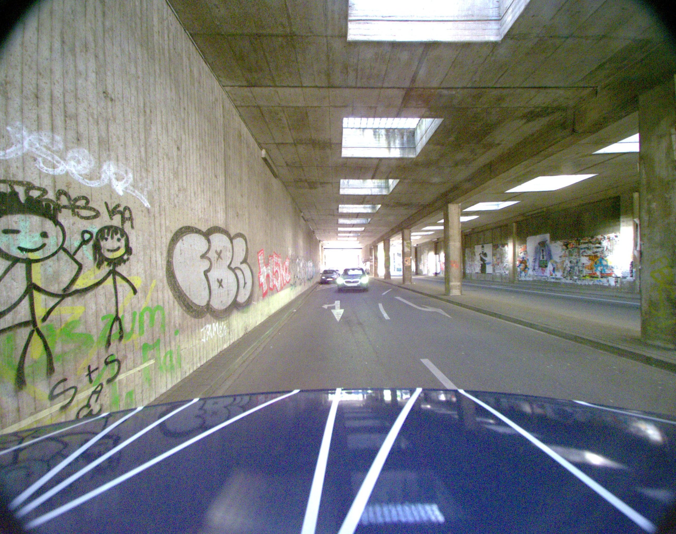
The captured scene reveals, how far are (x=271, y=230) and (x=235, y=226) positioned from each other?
106 inches

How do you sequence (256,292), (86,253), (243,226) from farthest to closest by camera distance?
(256,292), (243,226), (86,253)

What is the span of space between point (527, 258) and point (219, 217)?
1966 cm

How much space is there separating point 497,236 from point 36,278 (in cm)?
2382

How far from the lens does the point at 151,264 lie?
2.76m

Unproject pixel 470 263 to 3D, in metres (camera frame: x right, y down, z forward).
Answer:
(13.15, -0.59, 23.81)

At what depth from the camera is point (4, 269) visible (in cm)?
153

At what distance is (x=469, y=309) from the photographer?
7.93 metres

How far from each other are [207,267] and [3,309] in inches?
95.5

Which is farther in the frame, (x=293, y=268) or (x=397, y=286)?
(x=397, y=286)

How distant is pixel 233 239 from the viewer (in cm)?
500

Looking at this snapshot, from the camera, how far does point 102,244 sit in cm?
217

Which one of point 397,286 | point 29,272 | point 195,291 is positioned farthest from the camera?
point 397,286

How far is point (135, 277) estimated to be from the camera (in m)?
2.52

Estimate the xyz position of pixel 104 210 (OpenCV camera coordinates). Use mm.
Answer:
(-2180, -552, 2209)

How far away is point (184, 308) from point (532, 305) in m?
11.1

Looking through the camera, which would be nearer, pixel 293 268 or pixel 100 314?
pixel 100 314

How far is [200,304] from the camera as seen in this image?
3.67m

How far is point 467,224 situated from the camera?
780 inches

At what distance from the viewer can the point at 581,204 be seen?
41.7ft

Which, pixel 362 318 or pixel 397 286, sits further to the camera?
pixel 397 286

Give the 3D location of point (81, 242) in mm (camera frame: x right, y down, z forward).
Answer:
(-2165, -225, 1993)

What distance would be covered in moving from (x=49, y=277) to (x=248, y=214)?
431 centimetres
